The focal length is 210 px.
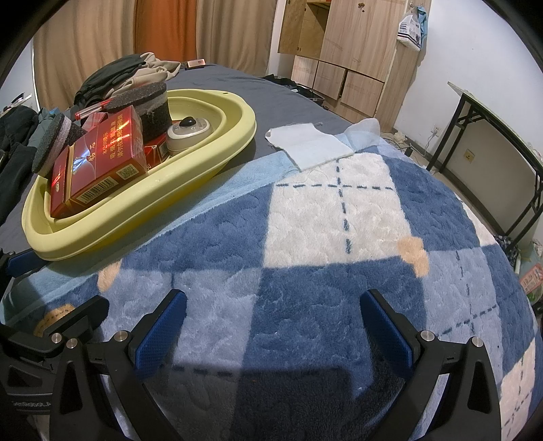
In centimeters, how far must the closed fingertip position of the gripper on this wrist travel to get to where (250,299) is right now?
2.6

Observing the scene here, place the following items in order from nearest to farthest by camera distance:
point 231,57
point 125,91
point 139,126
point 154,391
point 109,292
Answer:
point 154,391
point 109,292
point 139,126
point 125,91
point 231,57

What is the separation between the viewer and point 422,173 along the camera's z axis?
189mm

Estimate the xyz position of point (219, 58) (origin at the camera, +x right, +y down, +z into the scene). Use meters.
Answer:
(-0.445, -1.408, 1.231)

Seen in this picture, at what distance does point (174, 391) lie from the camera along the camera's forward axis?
0.07 metres

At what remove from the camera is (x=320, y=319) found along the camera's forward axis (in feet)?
0.32

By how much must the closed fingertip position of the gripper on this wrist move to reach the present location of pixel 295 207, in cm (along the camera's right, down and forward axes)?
(1.3, -5.3, 1.5)

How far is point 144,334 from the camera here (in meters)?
0.06

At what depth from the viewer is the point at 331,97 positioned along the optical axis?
1450 millimetres

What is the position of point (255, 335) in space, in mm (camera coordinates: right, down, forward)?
(-9, 50, 93)

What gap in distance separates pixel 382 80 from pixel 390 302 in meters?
1.59

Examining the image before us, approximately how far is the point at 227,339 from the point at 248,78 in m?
0.46

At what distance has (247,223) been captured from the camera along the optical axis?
138 mm

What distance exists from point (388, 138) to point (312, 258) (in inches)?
66.02

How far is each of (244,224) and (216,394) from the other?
0.338 feet

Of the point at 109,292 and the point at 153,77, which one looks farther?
the point at 153,77

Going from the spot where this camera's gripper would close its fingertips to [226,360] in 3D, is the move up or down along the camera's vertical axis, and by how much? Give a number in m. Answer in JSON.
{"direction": "down", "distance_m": 0.024}

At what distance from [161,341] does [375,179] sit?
192 mm

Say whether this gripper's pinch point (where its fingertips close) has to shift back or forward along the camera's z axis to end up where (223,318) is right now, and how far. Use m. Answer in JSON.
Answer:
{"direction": "back", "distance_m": 0.030}

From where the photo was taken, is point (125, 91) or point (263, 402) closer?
point (263, 402)

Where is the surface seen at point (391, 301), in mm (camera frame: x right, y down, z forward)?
(66, 40, 101)

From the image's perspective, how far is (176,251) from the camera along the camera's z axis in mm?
124

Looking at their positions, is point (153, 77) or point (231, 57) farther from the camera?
point (231, 57)

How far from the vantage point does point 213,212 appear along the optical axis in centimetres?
14.3

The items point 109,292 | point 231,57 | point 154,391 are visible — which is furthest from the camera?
point 231,57

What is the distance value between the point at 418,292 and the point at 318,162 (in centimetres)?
13.3

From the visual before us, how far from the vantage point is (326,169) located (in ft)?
0.56
